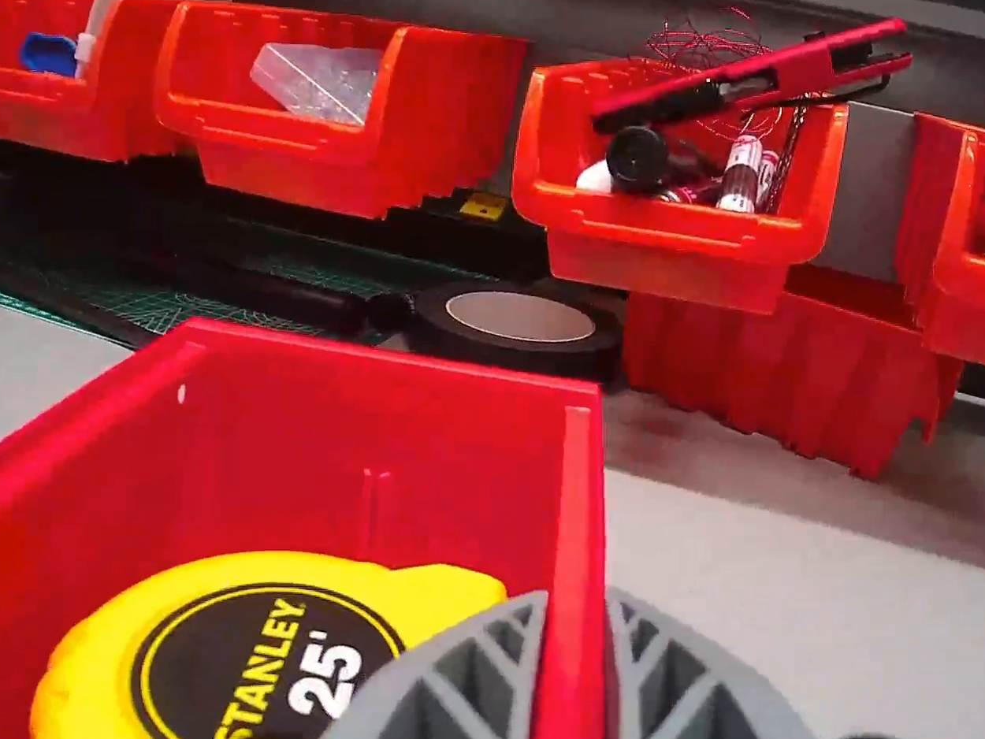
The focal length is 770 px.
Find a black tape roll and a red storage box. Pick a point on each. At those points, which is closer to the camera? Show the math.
Black tape roll: at (492, 325), depth ~ 38.3 cm
Red storage box: at (226, 439), depth ~ 18.9 cm
Compare the depths: 18.9 < 38.3
Answer: red storage box
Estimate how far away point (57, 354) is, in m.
0.325
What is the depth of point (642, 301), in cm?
37.2
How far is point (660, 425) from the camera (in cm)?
36.1
